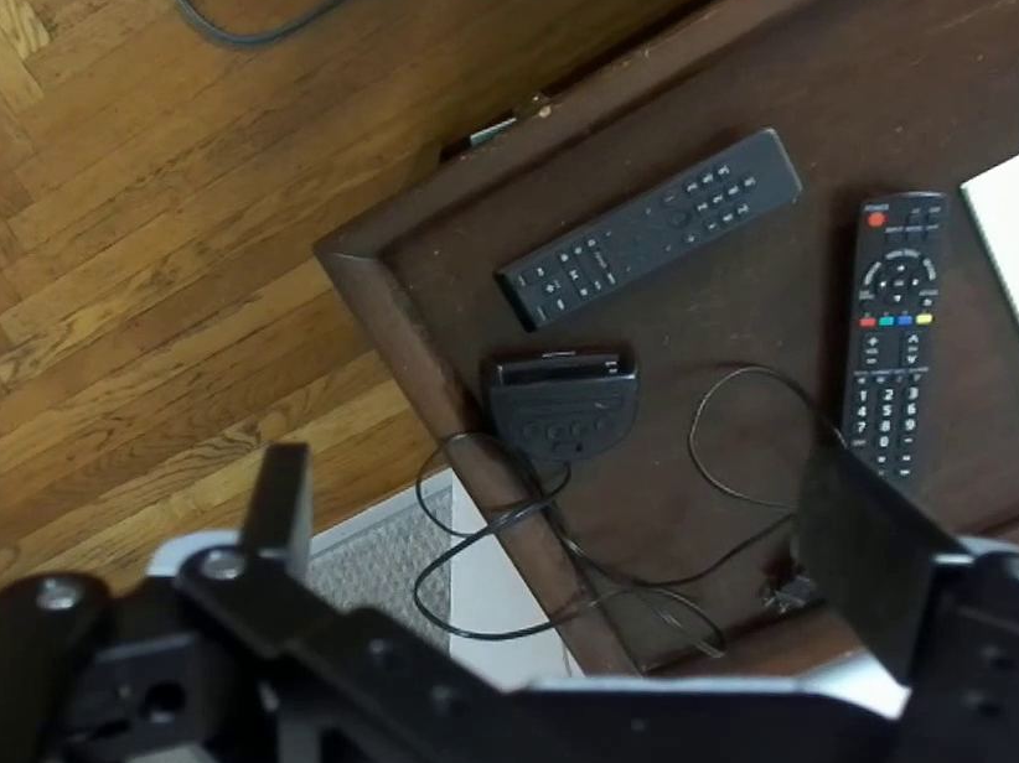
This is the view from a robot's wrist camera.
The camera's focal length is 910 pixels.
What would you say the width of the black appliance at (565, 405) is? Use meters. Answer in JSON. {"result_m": 0.09}
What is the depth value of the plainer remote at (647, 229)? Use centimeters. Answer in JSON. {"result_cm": 54}
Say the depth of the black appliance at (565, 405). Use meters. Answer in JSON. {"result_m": 0.56}
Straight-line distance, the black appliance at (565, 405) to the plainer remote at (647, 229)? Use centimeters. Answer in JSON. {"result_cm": 12}
